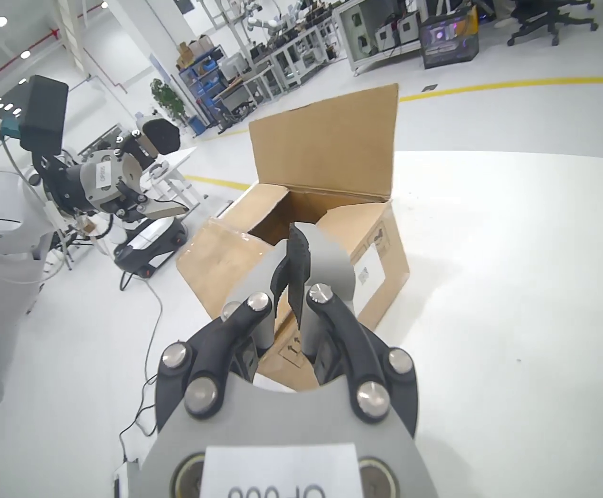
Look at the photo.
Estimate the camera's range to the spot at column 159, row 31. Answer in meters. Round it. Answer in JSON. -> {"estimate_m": 4.59}
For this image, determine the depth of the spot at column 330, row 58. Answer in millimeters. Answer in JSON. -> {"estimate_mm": 4365}
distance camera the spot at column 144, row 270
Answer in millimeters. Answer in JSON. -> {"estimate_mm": 2043}
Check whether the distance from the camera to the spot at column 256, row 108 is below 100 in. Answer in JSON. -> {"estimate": false}
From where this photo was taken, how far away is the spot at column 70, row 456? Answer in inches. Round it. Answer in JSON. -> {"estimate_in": 46}
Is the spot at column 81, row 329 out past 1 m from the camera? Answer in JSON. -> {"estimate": true}
